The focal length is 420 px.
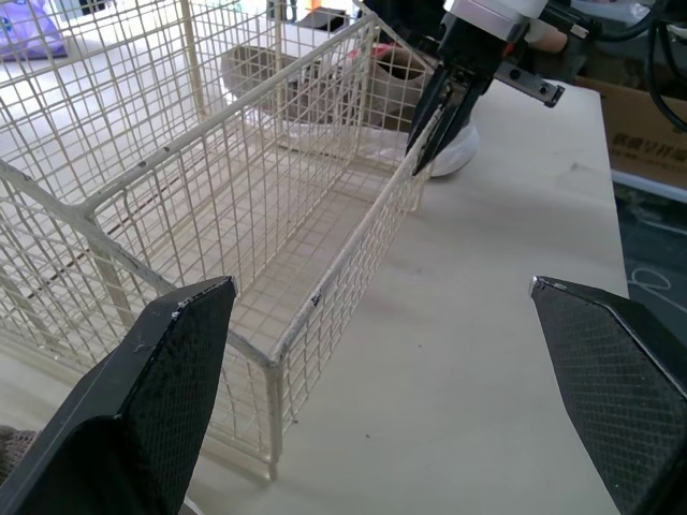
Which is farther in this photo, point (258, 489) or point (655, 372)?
point (258, 489)

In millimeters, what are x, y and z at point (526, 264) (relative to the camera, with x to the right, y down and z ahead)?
(148, 8, 337)

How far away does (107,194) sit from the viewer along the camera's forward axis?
13.0 cm

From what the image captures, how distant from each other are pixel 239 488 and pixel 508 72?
11.77 inches

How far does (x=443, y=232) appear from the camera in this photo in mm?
355

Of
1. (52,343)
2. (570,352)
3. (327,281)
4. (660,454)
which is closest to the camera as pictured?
(660,454)

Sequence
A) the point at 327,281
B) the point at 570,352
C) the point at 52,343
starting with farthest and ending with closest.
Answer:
1. the point at 52,343
2. the point at 327,281
3. the point at 570,352

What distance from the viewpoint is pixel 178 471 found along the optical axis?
0.07 m

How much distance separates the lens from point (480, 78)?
266 millimetres

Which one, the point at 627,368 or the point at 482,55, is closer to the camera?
the point at 627,368

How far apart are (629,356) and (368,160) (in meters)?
0.37

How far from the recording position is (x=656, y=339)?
65 mm

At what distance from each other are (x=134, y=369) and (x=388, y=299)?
9.67 inches

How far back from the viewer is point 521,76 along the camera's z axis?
282 millimetres

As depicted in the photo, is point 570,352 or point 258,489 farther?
point 258,489

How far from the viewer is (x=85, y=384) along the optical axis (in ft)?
0.20

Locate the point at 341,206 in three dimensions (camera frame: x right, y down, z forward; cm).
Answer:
(0.0, -4.2, 36.9)

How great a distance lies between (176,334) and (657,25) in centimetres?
39.1

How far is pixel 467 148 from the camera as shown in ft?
1.36

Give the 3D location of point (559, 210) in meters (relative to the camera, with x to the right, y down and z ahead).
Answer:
(0.207, -0.041, 0.397)

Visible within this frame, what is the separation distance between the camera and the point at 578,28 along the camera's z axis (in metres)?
0.25

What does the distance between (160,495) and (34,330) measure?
217mm

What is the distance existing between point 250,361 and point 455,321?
0.19 metres
